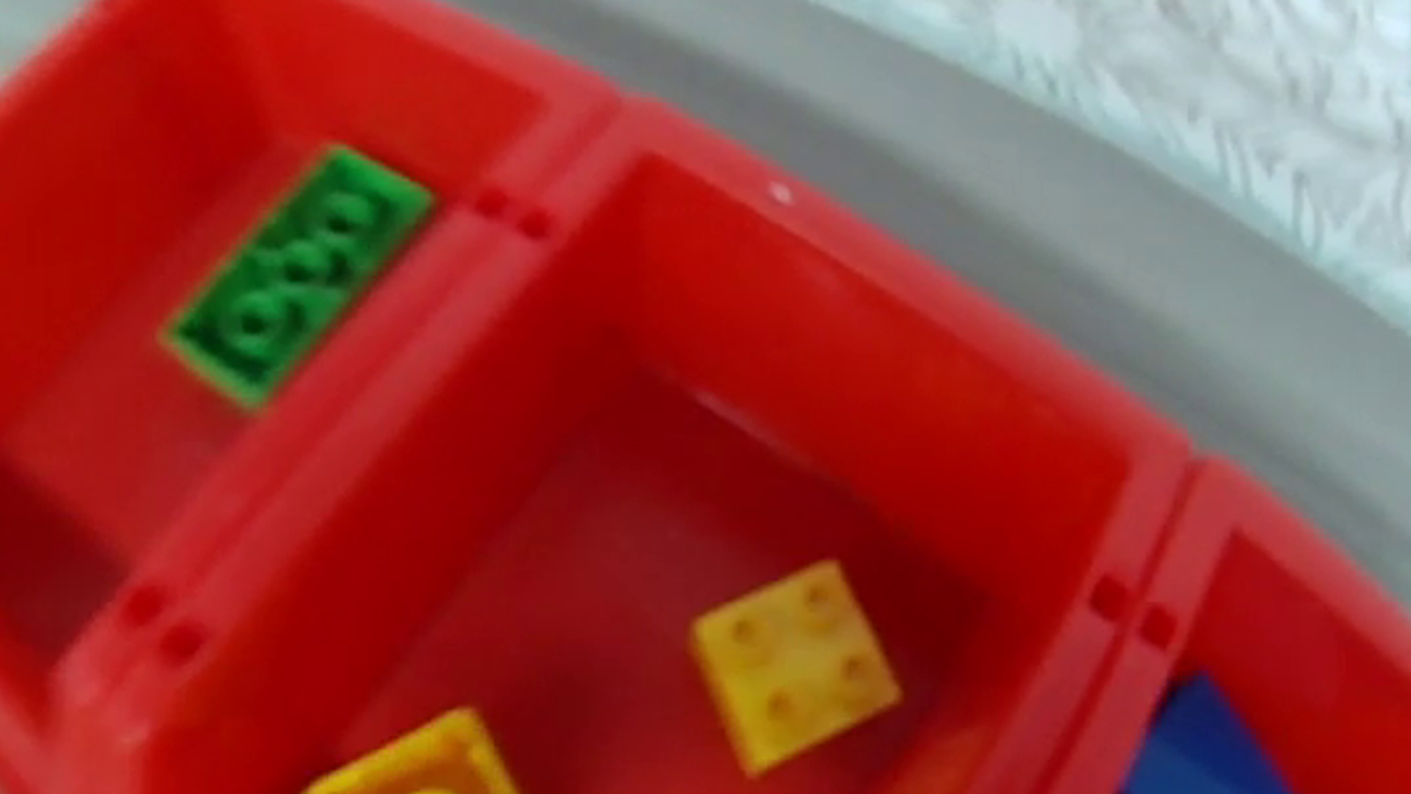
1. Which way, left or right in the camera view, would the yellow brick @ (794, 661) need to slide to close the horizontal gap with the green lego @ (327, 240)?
left
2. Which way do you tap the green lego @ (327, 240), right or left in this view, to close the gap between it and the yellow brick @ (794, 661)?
right
